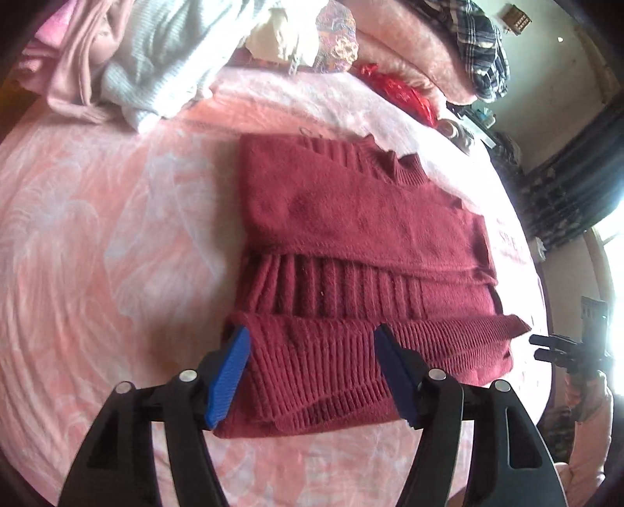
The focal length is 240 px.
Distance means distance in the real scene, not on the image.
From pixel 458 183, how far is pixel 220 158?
53.8 cm

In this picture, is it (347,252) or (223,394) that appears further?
(347,252)

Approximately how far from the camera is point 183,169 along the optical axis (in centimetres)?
24.4

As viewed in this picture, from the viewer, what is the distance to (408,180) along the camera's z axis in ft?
1.227

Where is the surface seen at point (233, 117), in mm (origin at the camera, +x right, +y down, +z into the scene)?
(-119, -226, 302)

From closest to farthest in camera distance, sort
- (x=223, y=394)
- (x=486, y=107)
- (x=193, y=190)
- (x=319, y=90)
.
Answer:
(x=223, y=394) < (x=193, y=190) < (x=319, y=90) < (x=486, y=107)

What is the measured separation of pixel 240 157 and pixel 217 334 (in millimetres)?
198

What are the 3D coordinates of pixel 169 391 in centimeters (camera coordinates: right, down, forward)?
(-4.8, 4.2, 6.2)

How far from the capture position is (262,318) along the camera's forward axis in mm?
182

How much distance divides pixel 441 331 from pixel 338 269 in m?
0.142

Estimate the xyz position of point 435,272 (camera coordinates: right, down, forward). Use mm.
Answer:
(175, 10, 304)

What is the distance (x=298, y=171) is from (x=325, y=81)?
0.395 metres

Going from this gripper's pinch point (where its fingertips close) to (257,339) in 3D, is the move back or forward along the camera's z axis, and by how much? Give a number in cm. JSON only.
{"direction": "forward", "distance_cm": 3.8}

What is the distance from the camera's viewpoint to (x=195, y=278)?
20.4cm

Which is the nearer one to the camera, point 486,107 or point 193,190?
point 193,190

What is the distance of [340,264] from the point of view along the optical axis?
0.842ft

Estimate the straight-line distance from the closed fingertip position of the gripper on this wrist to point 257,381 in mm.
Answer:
66

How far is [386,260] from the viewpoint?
0.866ft

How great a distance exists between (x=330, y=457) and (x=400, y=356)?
0.611 ft

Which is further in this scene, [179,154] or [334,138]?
[334,138]

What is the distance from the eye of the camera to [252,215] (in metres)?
0.225

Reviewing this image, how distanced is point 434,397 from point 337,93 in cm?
59.2

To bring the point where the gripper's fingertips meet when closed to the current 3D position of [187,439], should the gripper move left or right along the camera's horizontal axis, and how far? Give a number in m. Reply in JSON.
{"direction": "left", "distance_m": 0.033}

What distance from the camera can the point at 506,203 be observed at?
66.7cm

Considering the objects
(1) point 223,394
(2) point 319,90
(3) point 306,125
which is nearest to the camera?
(1) point 223,394

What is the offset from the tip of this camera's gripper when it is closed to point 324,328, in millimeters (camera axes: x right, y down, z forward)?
(11, 18, 63)

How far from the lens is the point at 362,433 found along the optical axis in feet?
0.678
